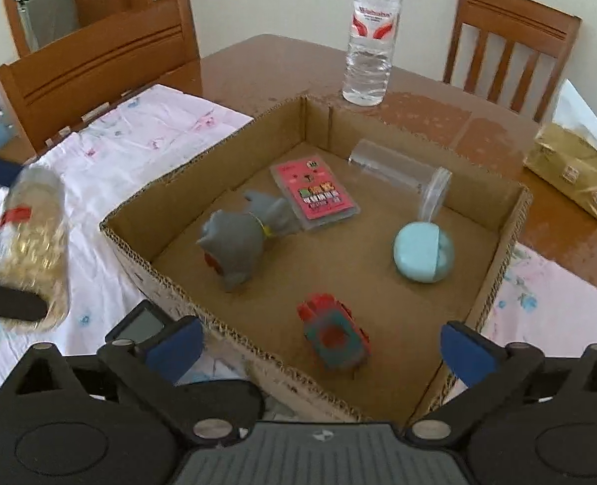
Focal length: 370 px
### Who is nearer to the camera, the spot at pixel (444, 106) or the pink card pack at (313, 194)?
pink card pack at (313, 194)

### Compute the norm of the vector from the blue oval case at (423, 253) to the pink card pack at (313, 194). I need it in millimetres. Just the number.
115

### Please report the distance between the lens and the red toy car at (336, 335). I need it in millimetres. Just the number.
216

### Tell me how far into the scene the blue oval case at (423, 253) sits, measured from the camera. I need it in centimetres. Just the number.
27.8

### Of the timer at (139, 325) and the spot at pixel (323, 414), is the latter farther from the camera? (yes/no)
no

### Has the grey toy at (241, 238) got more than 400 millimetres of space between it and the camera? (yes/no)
no

